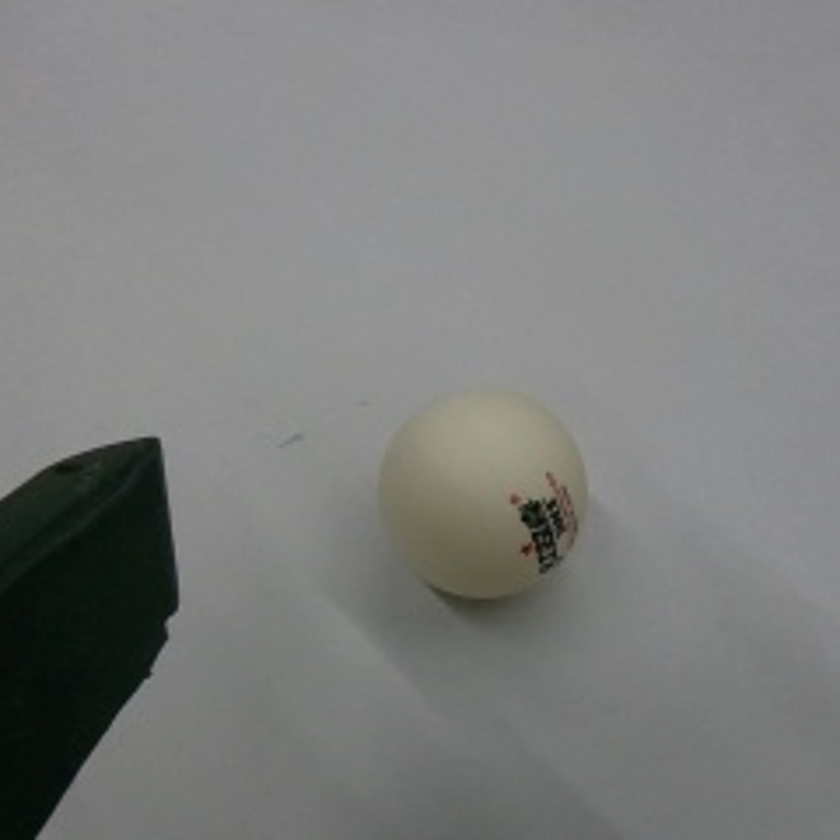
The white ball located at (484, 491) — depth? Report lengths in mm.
Its depth is about 128 millimeters.
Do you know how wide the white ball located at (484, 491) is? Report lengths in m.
0.036 meters
